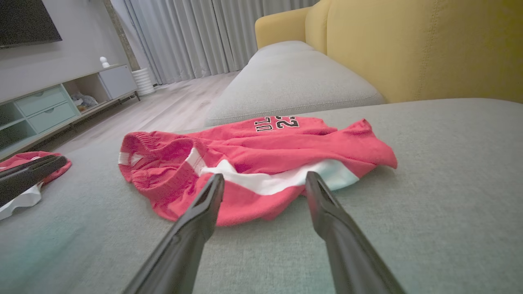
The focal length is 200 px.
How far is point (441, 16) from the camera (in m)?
0.40
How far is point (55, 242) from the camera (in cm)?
22.1
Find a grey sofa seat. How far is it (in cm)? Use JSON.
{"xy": [291, 82], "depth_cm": 67.7}
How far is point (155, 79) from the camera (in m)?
3.78
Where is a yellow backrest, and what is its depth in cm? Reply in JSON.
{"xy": [434, 49], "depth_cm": 43.2}
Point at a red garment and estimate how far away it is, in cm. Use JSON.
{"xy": [264, 150], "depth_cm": 22.1}
